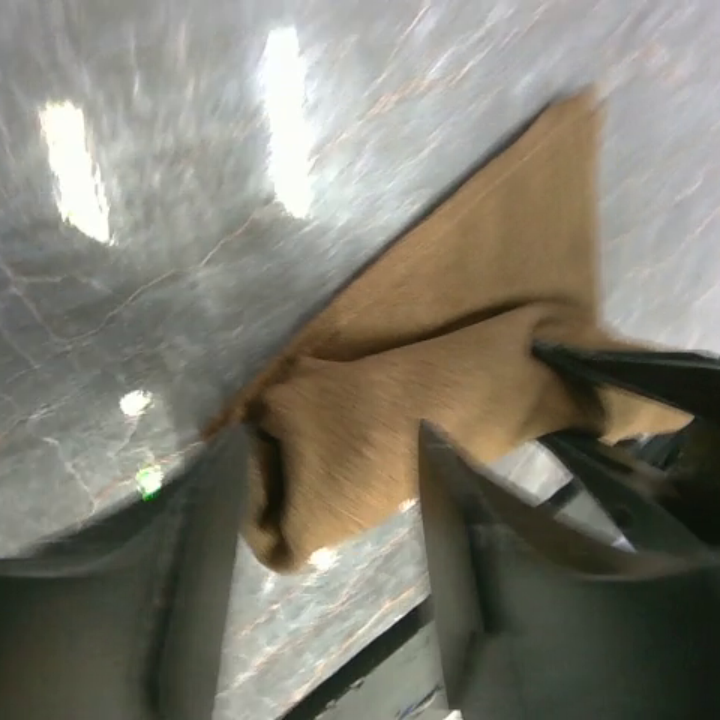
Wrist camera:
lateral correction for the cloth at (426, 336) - Right.
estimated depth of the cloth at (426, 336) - 214 millimetres.
